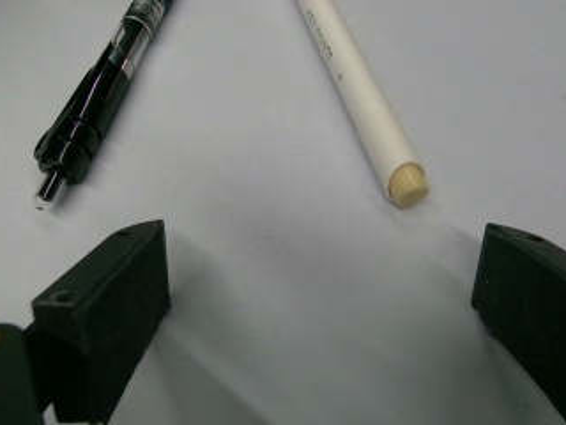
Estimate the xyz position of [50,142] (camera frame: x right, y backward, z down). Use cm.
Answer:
(-7.0, -11.6, -2.1)

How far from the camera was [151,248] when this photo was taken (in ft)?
0.25

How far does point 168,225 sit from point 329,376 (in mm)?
61

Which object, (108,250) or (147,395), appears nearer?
(108,250)

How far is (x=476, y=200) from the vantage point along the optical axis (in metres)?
0.12

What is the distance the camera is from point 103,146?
127 mm

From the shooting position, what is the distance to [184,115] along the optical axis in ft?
0.44

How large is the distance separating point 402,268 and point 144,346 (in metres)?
0.07

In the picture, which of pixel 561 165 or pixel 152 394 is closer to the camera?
pixel 152 394

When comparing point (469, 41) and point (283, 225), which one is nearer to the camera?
point (283, 225)

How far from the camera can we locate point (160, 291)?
82 mm

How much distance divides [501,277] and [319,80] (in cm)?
9.4

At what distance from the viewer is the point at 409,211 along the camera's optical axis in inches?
4.56

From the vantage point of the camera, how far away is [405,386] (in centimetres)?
9.3

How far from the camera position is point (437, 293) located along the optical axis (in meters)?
0.10

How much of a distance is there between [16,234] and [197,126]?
2.50 inches

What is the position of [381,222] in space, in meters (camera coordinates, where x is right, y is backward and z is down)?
(0.029, -0.114, 0.003)
